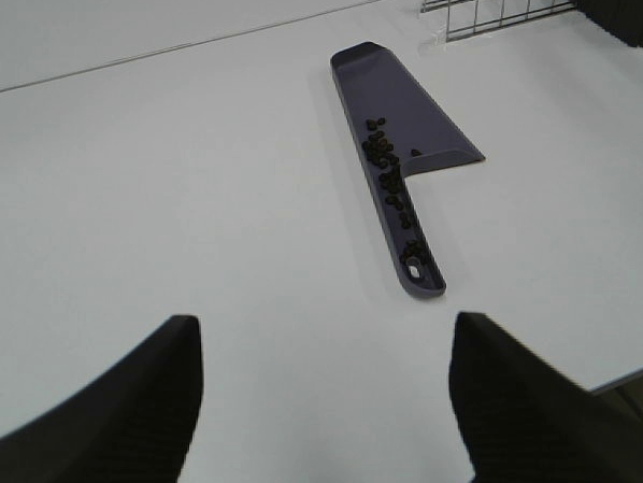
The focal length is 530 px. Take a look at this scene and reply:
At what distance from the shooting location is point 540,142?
1.712 ft

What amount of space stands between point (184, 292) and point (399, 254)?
182 millimetres

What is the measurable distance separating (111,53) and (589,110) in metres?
0.58

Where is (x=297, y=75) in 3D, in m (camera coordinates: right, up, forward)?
(-0.029, 0.198, 0.624)

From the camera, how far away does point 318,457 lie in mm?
356

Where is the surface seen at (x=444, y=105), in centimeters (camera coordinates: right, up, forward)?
(13.3, 14.7, 56.8)

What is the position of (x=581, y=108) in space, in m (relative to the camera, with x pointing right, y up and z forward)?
(0.271, 0.139, 0.549)

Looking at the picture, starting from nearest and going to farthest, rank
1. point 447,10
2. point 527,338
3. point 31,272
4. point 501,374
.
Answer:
point 501,374
point 527,338
point 31,272
point 447,10

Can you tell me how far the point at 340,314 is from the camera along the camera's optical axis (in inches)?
16.51

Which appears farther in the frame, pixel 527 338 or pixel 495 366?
pixel 527 338

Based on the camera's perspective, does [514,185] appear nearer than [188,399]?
No

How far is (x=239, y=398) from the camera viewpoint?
0.39 meters

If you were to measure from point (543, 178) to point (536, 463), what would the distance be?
0.46m

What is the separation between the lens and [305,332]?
0.41 m

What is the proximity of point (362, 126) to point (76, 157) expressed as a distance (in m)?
0.30

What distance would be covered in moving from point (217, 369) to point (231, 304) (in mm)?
55

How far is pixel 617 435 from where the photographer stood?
0.07m

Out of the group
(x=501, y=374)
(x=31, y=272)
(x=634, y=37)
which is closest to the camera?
(x=501, y=374)

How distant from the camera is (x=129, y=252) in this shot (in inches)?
18.73

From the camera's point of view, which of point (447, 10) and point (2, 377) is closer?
point (2, 377)

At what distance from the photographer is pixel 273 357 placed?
402 millimetres

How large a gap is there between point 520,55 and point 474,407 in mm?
601

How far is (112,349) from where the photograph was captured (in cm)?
41.7
